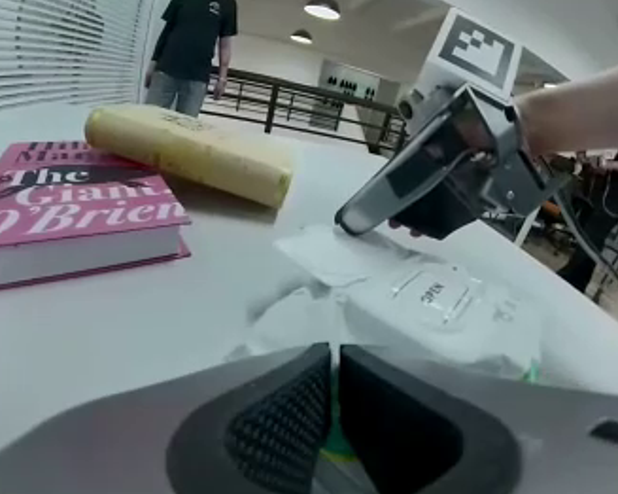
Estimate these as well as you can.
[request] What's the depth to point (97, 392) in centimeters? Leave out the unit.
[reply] 10.8
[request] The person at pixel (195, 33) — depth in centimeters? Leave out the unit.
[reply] 147.8
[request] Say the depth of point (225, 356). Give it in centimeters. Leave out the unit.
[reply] 14.6
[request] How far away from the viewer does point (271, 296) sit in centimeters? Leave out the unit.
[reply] 19.4
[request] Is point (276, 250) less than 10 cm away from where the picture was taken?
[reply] Nope
